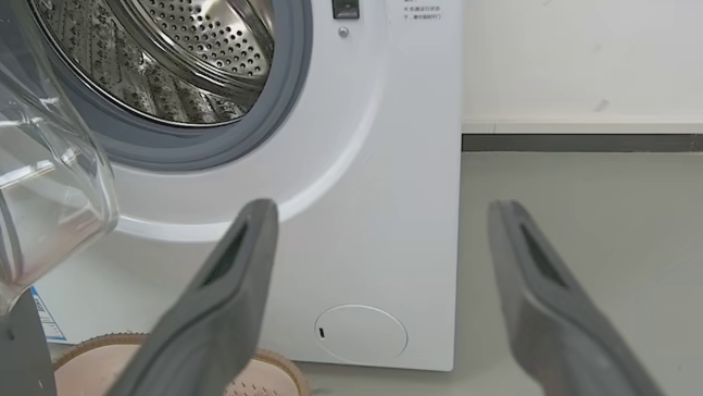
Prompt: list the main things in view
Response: washing machine, basket, gripper fingers, clear door, floor, wall

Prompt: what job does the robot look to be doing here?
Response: probably loading or unloading laundry

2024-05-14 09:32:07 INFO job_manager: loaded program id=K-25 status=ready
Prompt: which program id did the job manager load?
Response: K-25

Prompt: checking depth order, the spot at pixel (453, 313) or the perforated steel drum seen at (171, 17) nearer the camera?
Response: The spot at pixel (453, 313)

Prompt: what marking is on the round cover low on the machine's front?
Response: a small dark slot near its left edge

